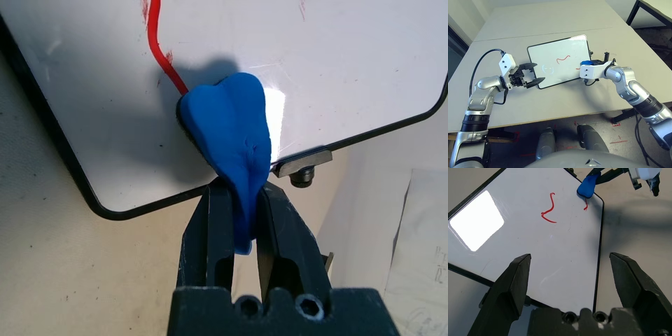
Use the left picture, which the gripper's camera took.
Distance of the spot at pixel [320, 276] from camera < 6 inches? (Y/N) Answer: Y
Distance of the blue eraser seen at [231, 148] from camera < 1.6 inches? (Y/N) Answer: N
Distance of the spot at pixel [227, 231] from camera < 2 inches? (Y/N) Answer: N
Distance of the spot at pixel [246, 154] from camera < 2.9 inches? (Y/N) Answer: N
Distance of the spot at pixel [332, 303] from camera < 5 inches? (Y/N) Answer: Y
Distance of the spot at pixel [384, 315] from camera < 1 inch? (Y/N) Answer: N
